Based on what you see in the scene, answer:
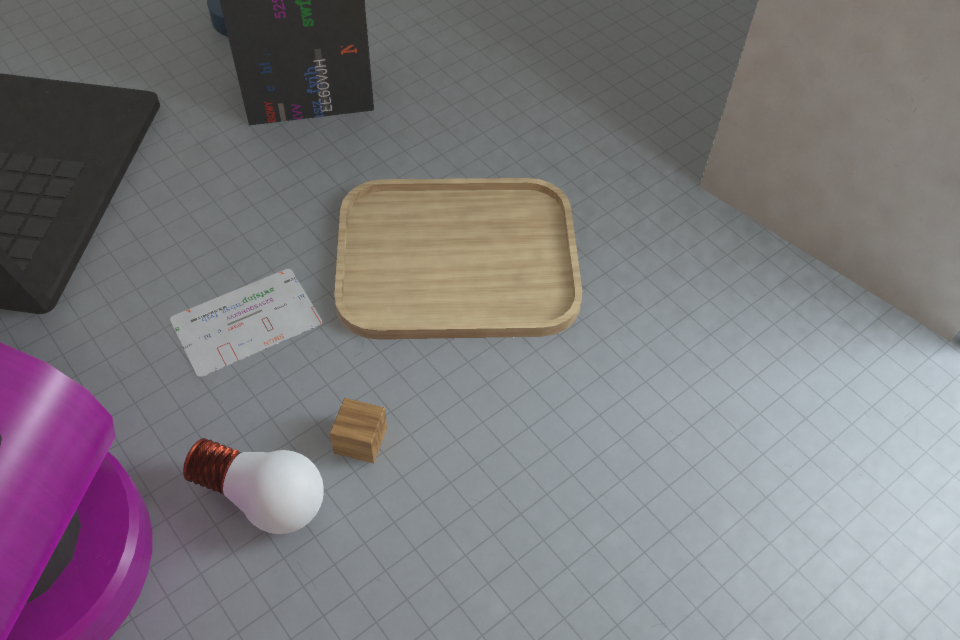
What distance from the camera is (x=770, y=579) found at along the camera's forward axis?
50.1cm

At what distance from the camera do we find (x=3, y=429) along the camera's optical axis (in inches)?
15.49

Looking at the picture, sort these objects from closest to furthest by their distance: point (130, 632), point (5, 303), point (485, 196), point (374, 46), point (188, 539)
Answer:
point (130, 632)
point (188, 539)
point (5, 303)
point (485, 196)
point (374, 46)

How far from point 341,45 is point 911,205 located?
403 millimetres

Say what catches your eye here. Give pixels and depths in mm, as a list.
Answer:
- block (358, 430): 519 mm
- tray (457, 259): 625 mm

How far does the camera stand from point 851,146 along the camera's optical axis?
22.16 inches

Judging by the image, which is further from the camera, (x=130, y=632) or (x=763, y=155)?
(x=763, y=155)

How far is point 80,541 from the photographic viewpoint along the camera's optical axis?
0.47m

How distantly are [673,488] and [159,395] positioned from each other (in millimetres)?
318

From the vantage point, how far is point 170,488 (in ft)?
1.71

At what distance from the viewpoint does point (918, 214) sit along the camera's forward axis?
0.56m

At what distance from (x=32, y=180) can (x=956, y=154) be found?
60.5cm

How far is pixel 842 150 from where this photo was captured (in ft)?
1.87

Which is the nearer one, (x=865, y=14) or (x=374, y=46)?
(x=865, y=14)

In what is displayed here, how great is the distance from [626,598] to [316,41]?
43.6 centimetres

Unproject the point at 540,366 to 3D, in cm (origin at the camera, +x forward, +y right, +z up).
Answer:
(57.9, 3.9, -3.0)

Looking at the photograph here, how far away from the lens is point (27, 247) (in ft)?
1.99

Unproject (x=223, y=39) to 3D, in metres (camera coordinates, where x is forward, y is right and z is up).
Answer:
(0.763, -0.217, 0.237)
